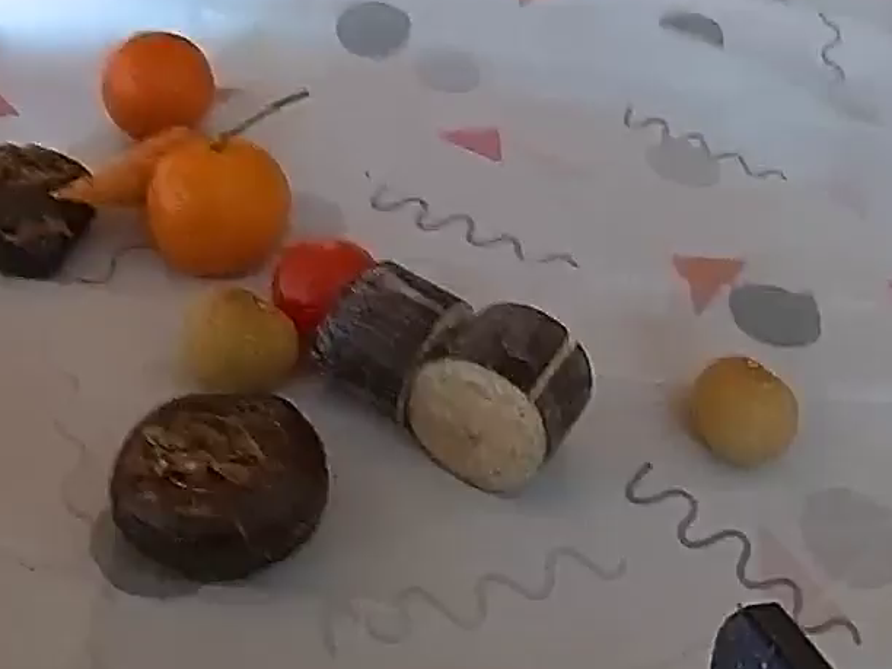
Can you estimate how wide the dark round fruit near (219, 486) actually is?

1.7 in or so.

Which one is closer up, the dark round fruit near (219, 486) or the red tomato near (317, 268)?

Pretty sure it's the dark round fruit.

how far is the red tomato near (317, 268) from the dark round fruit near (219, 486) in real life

Roughly 2.8 in in a straight line.

